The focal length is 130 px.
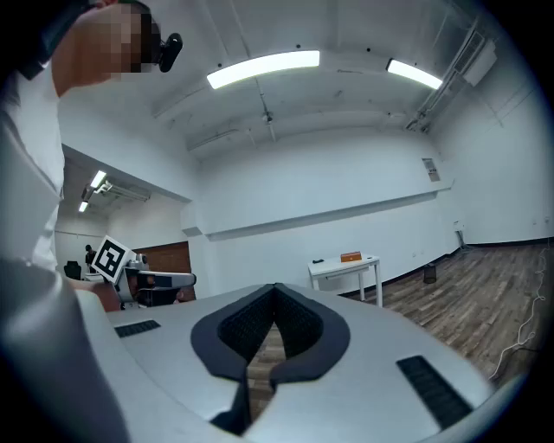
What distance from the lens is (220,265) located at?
227.6cm

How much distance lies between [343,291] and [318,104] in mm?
3258

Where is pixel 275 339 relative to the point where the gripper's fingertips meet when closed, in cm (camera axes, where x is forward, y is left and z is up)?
(105.3, -0.3, -129.7)

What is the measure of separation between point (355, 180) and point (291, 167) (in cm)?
113.8

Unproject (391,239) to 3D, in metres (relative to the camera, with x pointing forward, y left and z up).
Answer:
(1.880, -2.072, -0.356)

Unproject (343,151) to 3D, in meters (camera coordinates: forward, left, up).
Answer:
(2.103, -1.241, 1.251)

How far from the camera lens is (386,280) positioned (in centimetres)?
178.0

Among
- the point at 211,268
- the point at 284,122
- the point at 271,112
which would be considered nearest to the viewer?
the point at 271,112

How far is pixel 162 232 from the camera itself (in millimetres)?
2515

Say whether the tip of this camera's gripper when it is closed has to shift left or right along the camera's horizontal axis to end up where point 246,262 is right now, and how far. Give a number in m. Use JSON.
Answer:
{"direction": "left", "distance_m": 0.519}

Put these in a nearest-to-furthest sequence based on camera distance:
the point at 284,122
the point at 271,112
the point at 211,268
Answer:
the point at 271,112 → the point at 284,122 → the point at 211,268

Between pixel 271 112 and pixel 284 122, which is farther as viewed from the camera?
pixel 284 122

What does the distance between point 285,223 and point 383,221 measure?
1780 millimetres

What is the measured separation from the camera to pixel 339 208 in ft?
6.449

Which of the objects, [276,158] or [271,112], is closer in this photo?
[271,112]

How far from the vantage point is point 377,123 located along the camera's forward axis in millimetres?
1980

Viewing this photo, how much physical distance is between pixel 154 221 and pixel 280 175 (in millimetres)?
3287

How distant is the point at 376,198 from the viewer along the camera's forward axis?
1.886 m

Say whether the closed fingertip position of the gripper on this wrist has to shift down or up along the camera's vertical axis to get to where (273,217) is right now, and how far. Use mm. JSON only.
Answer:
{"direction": "up", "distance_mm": 83}

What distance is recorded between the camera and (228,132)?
201.7 centimetres

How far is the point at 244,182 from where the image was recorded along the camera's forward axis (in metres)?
2.289

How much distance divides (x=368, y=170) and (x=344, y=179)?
51.9 centimetres

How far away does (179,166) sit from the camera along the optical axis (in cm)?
193.5

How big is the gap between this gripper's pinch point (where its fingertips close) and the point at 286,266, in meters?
2.134

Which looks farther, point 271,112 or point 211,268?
point 211,268

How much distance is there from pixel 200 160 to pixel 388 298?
4271 millimetres

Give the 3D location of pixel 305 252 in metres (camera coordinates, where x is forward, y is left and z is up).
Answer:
(2.095, -0.495, -0.544)
